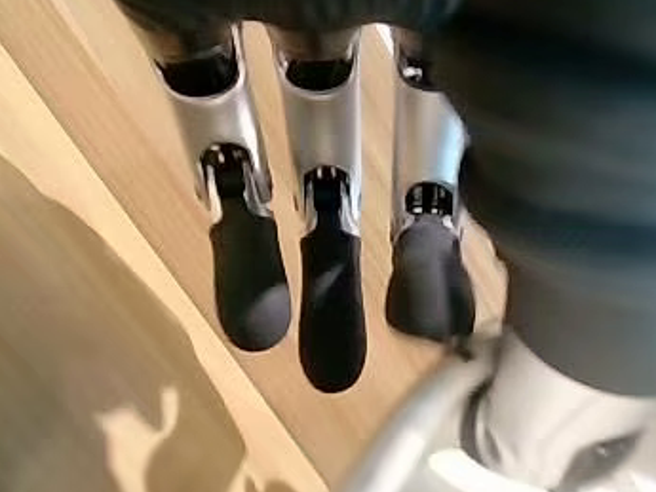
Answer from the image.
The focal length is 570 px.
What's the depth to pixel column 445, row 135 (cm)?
9.9 centimetres
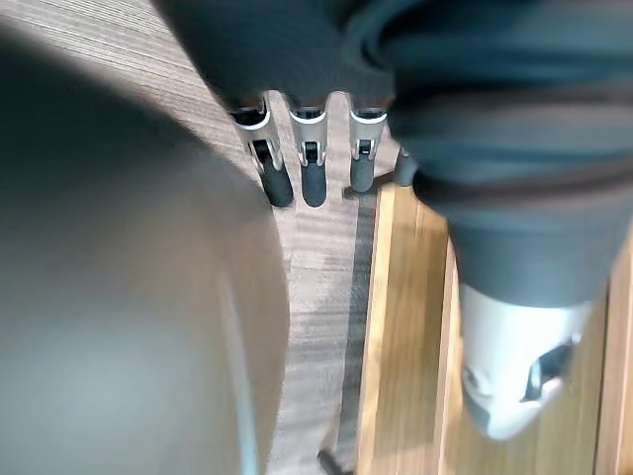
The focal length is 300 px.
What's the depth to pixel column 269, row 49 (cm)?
6.5 centimetres
